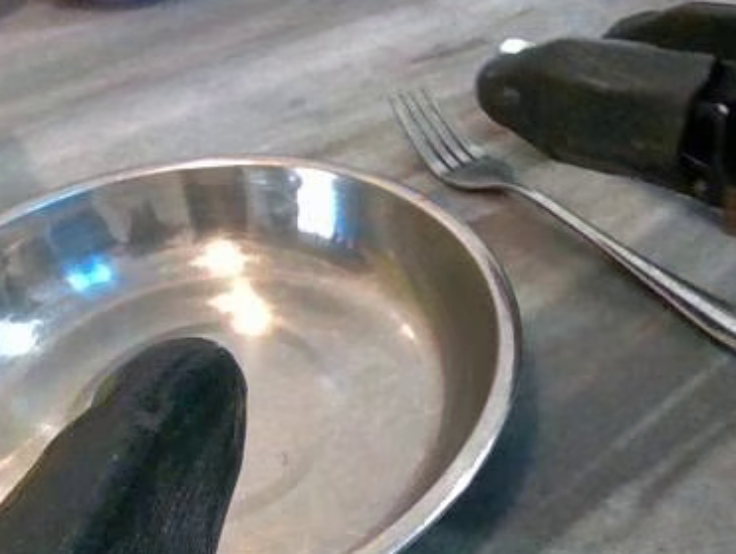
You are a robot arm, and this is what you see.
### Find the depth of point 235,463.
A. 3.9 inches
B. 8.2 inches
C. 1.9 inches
A

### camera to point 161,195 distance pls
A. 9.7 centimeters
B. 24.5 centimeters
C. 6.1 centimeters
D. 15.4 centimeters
B

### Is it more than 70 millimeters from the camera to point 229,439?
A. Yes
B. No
A

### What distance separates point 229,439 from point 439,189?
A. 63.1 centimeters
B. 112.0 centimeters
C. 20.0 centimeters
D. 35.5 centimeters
C

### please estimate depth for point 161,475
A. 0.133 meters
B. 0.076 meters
B

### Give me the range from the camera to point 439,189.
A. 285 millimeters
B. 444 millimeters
A

